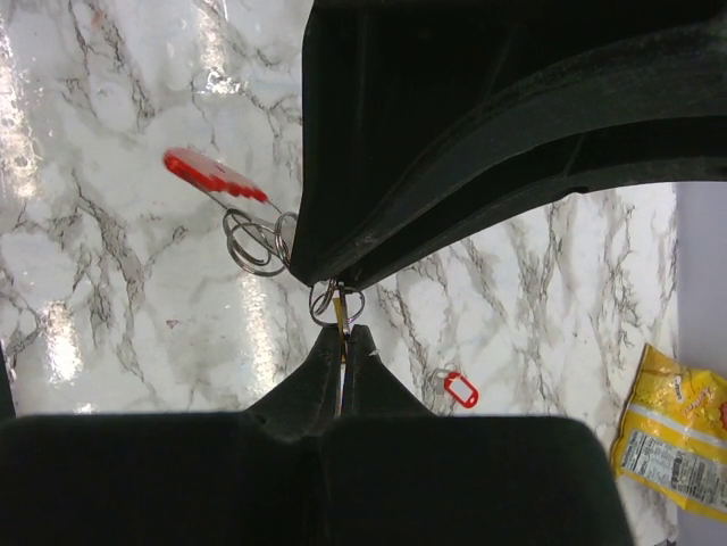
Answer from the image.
what's the real distance pixel (172, 116) to pixel (89, 137)
No need to be exact. Tell me briefly. Answer: That's roughly 58mm.
what's the real distance pixel (422, 38) to pixel (280, 88)
No need to be exact. Tell me briefly. Answer: That's roughly 282mm.
what's the real distance pixel (268, 80) to pixel (676, 470)
No need to be exact. Tell me briefly. Answer: That's roughly 615mm.
What distance separates pixel (422, 38) from the camera? No need to be exact. Tell me briefly. Answer: Around 105mm.
Depth to pixel (268, 80), please. No need to be exact. Tell me briefly. Answer: I'd estimate 353mm.
Say how much deeper pixel (280, 88) sits than pixel (89, 137). No need to be exact. Tell me briefly. Answer: Around 47mm, I think.
I want the one farther from the camera, pixel (676, 470) or pixel (70, 242). Tell me briefly. Answer: pixel (676, 470)
Give me the range from the camera to pixel (172, 116). No need to be exact. Tell me briefly. Answer: Close to 329mm.
